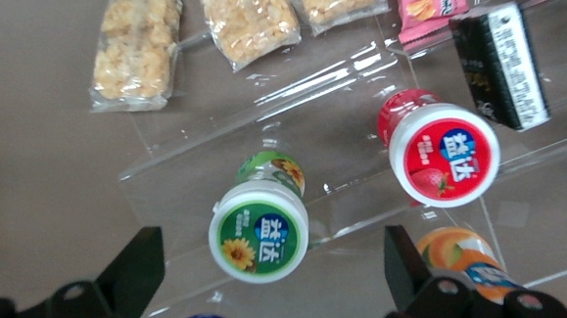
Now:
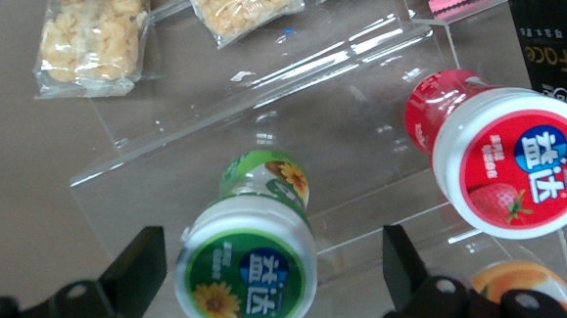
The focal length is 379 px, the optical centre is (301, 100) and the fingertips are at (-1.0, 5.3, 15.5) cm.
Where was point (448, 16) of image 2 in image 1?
[414, 46]
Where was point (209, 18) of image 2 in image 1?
[226, 48]
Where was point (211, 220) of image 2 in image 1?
[234, 195]
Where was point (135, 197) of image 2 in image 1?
[169, 189]
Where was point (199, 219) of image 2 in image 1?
[225, 196]
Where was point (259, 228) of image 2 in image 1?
[268, 200]
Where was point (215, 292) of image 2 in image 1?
[238, 245]
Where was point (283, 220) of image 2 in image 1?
[285, 196]
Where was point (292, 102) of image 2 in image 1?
[291, 114]
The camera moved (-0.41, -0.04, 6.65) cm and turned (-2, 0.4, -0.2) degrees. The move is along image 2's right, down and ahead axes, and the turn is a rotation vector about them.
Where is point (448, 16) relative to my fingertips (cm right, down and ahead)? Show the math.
Match in image 1: (414, 46)
Lens distortion: small
Corrected for the turn = (414, 46) rotated by (2, -0.4, 0.2) degrees = (412, 33)
Shift in x = 412 - 448 = -36 px
Pixels from centre = 412 - 301 = 111 px
Depth = (focal length × move right - pixels from centre × move ahead) / shift = (379 × (-0.41) - 111 × 6.65) / (-36) = (-155.39 - 738.15) / (-36) = -893.54 / (-36) = 24.8 cm
Right of the camera ≈ 9.8 cm
Down from the camera ≈ -5.6 cm
Offset = (right, down, depth) - fingertips = (9.8, -5.6, 24.8) - (-1.0, 5.3, 15.5) = (10.8, -10.9, 9.3) cm
Would closing now pinch that exact spot? no
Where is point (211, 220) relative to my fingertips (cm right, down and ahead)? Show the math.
Match in image 1: (234, 195)
Lens distortion: small
Corrected for the turn = (234, 195) rotated by (2, -0.4, 0.2) degrees = (232, 181)
Shift in y = 181 - 220 = -39 px
Pixels from centre = 181 - 100 = 81 px
Depth = (focal length × move down - pixels from centre × move ahead) / shift = (379 × (-0.04) - 81 × 6.65) / (-39) = (-15.16 - 538.65) / (-39) = -553.81 / (-39) = 14.2 cm
Right of the camera = (x - centre x) × depth / focal length = (211 - 301) × 14.2 / 379 = -3.4 cm
Down from the camera = (y - centre y) × depth / focal length = (220 - 100) × 14.2 / 379 = 4.5 cm
Offset = (right, down, depth) - fingertips = (-3.4, 4.5, 14.2) - (-1.0, 5.3, 15.5) = (-2.4, -0.8, -1.3) cm
Would closing now pinch that exact spot? maybe
